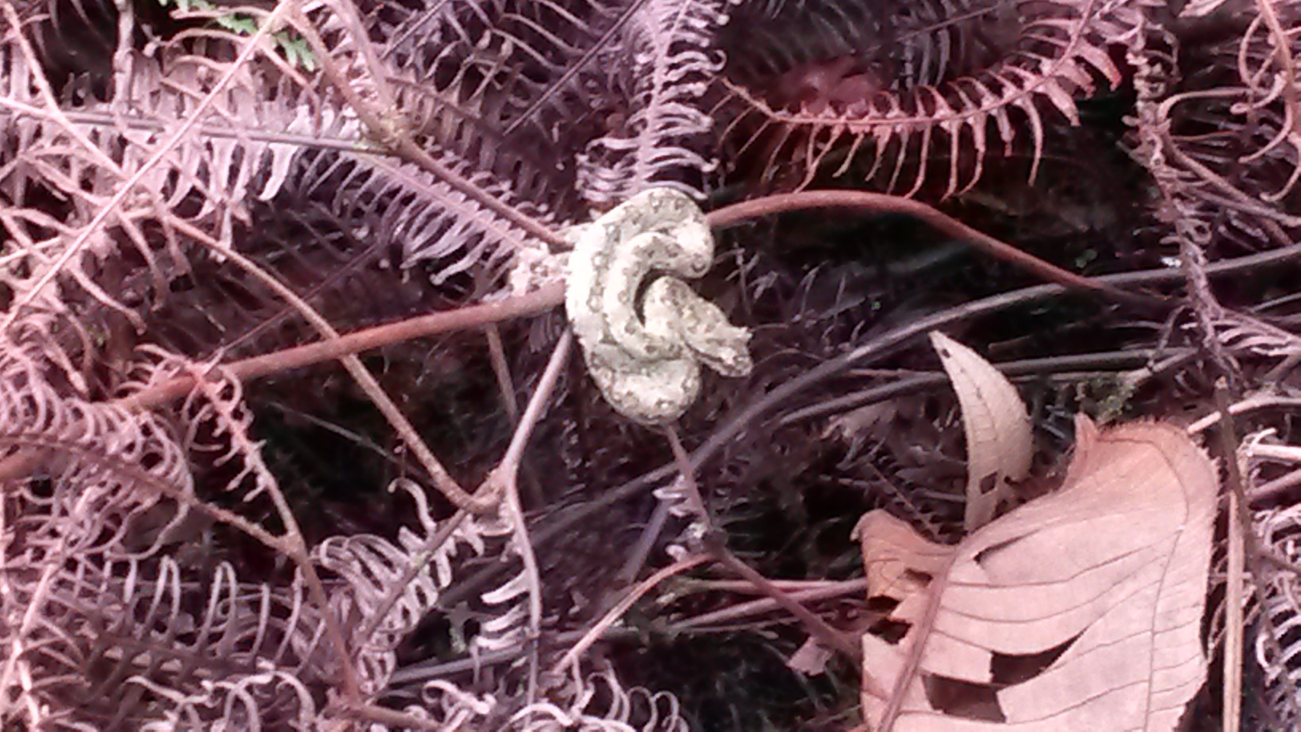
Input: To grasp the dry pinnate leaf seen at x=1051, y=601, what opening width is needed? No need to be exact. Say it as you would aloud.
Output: Seventy-three millimetres.
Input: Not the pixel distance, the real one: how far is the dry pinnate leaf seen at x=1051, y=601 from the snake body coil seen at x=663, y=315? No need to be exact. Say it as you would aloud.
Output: One hundred forty-six millimetres.
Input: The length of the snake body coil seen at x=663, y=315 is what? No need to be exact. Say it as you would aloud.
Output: Seventy-one millimetres.
